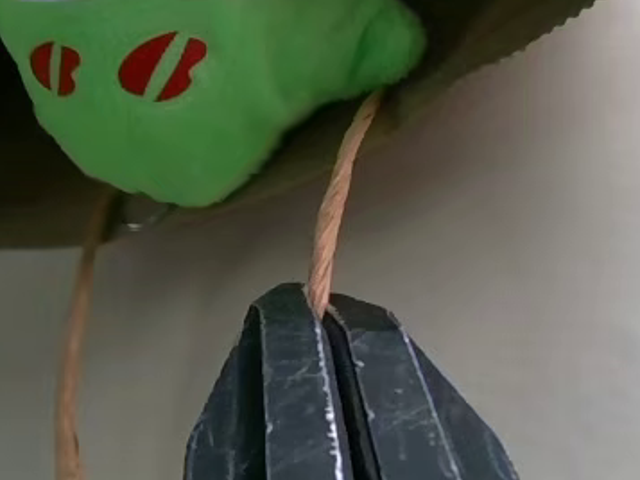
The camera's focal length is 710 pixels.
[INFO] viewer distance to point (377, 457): 0.062 m
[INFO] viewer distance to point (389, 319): 0.080 m
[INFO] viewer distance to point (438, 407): 0.068 m
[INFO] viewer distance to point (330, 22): 0.126 m
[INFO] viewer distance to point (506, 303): 0.127 m
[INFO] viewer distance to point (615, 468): 0.108 m
